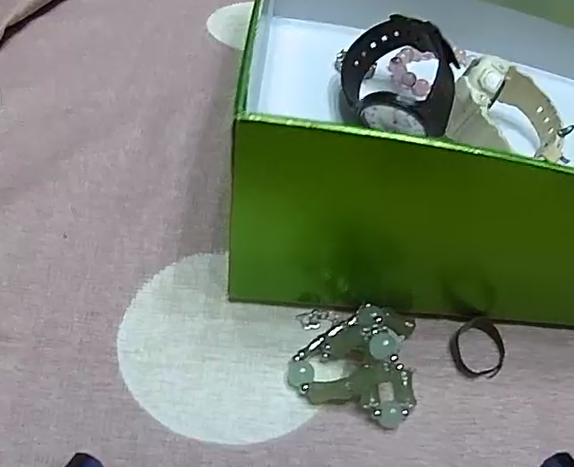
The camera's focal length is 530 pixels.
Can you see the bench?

no

What's the camera's distance to the black watch? In millimeters, please. Leave out the unit. If something is missing from the image, reply "absent".

273

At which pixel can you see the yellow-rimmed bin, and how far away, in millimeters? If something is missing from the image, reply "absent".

absent

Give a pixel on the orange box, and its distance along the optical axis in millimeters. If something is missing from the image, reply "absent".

absent

Give me the range from the camera to the surface at [451, 442]. In millimeters, please. Leave out the unit.

148

Where in the image can you see a green box? If something is missing from the image, reply "absent".

[526, 242]

